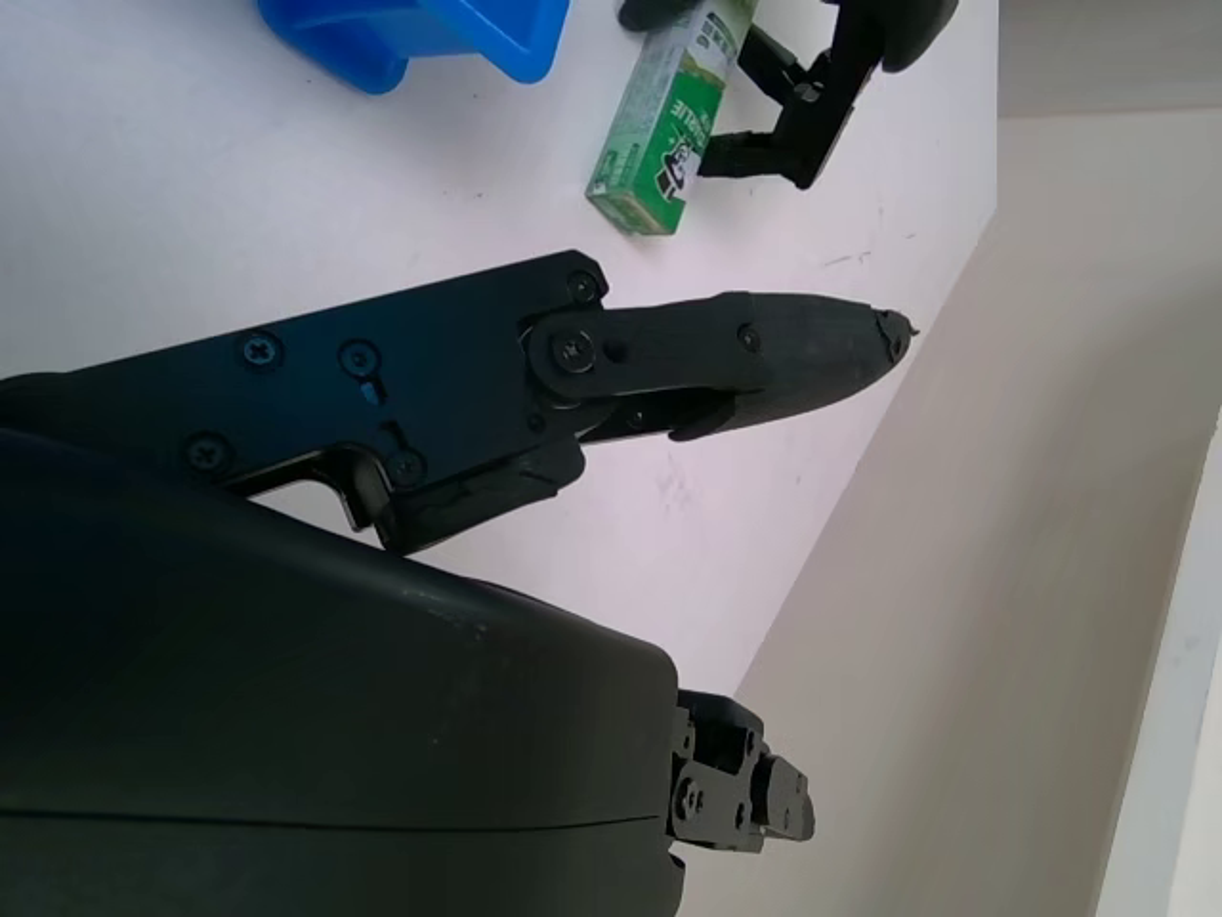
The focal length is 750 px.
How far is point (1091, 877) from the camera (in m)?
0.493
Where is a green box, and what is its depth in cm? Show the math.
Position in the image: (659, 134)
Endpoints: (624, 91), (712, 124)
Apparent size = sqrt((712 - 624)**2 + (124 - 91)**2) = 94 px
Physical size ~ 3.9 cm
Depth = focal length * physical size / apparent size = 750 * 3.9 / 94 = 31.1 cm
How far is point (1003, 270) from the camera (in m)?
0.741
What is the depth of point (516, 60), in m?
0.186
